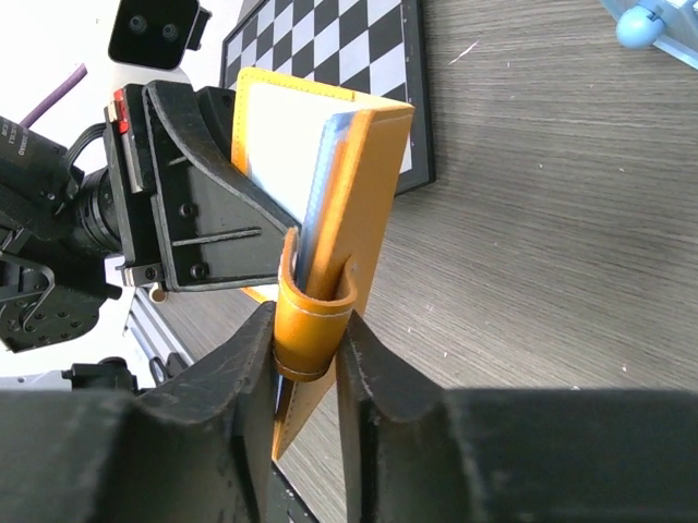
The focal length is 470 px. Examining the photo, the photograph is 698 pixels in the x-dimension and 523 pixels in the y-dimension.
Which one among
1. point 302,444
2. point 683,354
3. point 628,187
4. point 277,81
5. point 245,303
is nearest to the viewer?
point 277,81

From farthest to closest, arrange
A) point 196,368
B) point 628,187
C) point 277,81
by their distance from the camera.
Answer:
point 628,187, point 277,81, point 196,368

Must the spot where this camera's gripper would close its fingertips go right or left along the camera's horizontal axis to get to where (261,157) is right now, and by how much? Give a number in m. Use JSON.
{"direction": "left", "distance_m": 0.025}

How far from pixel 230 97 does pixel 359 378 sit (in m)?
0.20

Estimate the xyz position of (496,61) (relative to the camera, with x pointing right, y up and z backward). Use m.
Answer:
(0.099, 0.135, -0.324)

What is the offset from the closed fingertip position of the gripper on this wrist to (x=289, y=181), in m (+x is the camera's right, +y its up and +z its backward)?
(-0.012, 0.051, -0.049)

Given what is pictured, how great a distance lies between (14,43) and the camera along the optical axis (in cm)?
55.7

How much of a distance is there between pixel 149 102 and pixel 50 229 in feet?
0.37

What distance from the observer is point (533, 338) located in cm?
27.4

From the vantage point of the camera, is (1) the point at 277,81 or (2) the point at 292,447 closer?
(1) the point at 277,81

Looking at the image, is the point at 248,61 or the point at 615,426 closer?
the point at 615,426

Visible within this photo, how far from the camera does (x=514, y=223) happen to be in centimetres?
29.5

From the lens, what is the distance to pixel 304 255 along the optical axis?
11.9 centimetres

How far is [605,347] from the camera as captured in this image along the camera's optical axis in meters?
0.25

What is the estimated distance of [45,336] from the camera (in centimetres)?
30.1

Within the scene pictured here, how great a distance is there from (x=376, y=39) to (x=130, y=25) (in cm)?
22.3

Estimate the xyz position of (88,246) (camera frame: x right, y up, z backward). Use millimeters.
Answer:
(-160, 9, -278)

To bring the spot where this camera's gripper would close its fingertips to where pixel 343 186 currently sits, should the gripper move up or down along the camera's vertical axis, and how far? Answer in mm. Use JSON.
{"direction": "up", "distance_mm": 35}

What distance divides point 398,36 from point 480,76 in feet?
0.26

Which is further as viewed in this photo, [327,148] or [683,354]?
[683,354]

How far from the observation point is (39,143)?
249 mm

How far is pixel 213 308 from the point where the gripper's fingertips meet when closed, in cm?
43.8

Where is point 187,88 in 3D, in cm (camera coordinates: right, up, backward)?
(-7.8, 8.3, -22.1)

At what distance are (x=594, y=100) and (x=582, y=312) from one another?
11.9 cm

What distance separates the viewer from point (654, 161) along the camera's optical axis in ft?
0.81

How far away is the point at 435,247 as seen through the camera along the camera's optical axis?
0.34 meters

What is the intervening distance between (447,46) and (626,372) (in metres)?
0.26
